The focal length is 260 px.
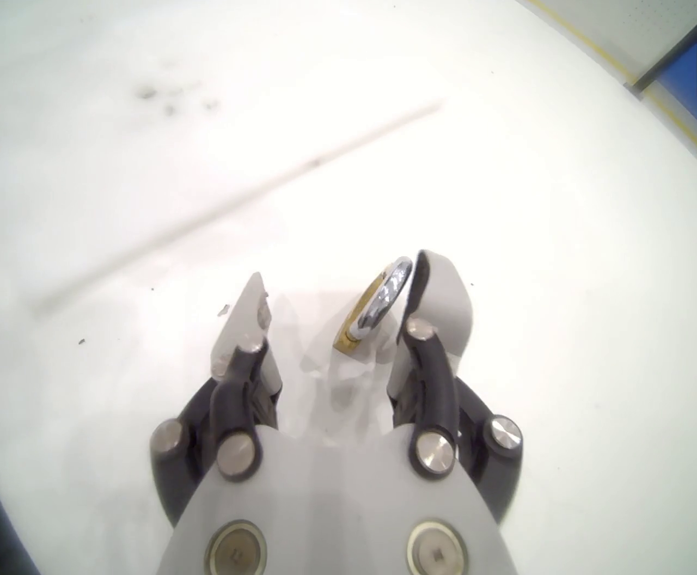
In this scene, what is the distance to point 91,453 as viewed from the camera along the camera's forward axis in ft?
0.374

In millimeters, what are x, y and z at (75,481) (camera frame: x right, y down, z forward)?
(-129, 99, 109)

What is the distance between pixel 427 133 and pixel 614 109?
0.216m

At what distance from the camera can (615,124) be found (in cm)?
22.7

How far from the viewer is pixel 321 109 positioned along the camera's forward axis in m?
0.190

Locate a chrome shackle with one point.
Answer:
(384,297)

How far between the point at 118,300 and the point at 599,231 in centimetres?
32.1

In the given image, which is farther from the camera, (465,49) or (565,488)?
(465,49)

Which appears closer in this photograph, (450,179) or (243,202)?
(243,202)

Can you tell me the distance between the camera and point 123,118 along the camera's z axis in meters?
0.169

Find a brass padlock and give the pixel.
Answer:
[354, 327]

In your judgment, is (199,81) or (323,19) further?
(323,19)

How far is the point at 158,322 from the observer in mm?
135

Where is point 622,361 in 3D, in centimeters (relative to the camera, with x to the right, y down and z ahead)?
(18.0, 5.7, 15.7)

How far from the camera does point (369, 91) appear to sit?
0.201 metres

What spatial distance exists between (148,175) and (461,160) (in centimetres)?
21.2

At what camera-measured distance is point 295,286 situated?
149 millimetres

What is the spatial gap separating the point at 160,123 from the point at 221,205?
7.9 centimetres

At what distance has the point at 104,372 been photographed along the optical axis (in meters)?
0.125
